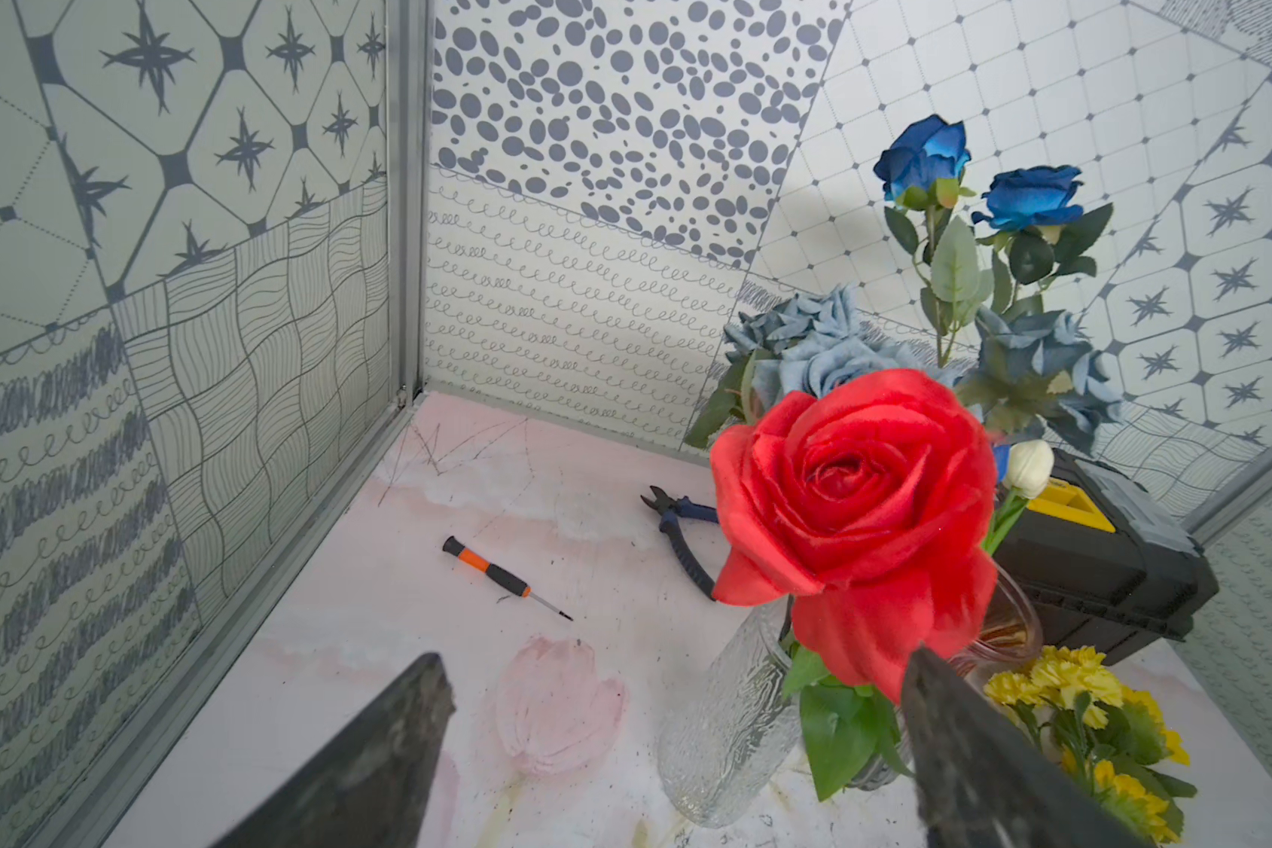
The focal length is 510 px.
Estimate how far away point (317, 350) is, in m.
0.49
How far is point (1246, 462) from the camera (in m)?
0.74
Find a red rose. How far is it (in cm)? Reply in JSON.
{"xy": [858, 482], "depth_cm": 14.3}
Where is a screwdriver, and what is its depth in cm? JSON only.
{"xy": [456, 547], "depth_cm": 49.8}
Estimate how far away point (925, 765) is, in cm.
8.7
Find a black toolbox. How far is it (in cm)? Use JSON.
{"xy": [1119, 585], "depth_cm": 56.5}
